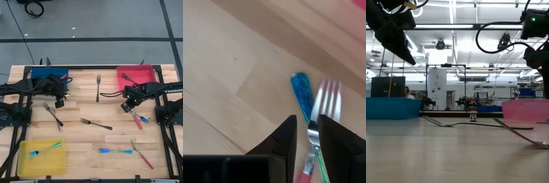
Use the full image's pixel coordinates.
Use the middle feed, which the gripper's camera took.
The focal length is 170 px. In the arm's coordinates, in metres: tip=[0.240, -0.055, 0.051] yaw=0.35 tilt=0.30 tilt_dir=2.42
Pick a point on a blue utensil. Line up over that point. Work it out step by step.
Blue utensil: pixel (302, 90)
Where the gripper would land: (312, 106)
Offset right in the picture ~ -0.009 m
Offset up in the picture ~ 0.015 m
Picture right, in the arm's axes = (cos(yaw), sin(yaw)) = (cos(0.35), sin(0.35)) = (0.939, 0.343)
Picture up, in the arm's axes = (-sin(yaw), cos(yaw)) = (-0.343, 0.939)
Move = offset right * picture right + offset up * picture up = -0.009 * (0.939, 0.343) + 0.015 * (-0.343, 0.939) = (-0.014, 0.011) m
Target = tip + move = (0.240, -0.055) + (-0.014, 0.011) = (0.226, -0.044) m
Distance to move = sqrt((-0.014)**2 + 0.011**2) = 0.018 m
Lined up before moving (within 0.02 m)? 0.018 < 0.02, so yes
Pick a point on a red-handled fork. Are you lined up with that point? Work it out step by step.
Red-handled fork: pixel (328, 102)
Where the gripper would land: (312, 106)
Offset right in the picture ~ 0.015 m
Offset up in the picture ~ 0.004 m
Picture right, in the arm's axes = (cos(yaw), sin(yaw)) = (cos(0.35), sin(0.35)) = (0.939, 0.343)
Picture up, in the arm's axes = (-sin(yaw), cos(yaw)) = (-0.343, 0.939)
Move = offset right * picture right + offset up * picture up = 0.015 * (0.939, 0.343) + 0.004 * (-0.343, 0.939) = (0.013, 0.009) m
Target = tip + move = (0.240, -0.055) + (0.013, 0.009) = (0.253, -0.046) m
Distance to move = sqrt(0.013**2 + 0.009**2) = 0.016 m
Lined up (within 0.02 m)? 0.016 < 0.02, so yes
